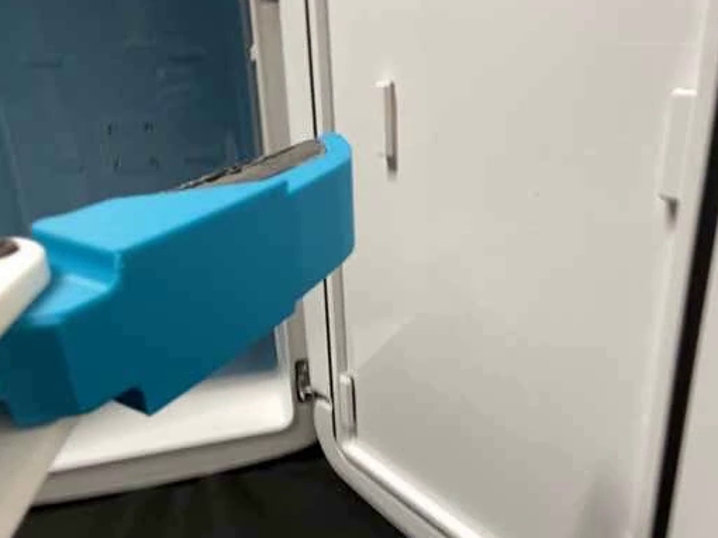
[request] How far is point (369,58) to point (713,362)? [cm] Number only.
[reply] 19.8
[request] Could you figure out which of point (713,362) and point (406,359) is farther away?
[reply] point (406,359)
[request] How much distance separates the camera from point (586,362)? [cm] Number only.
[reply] 23.8
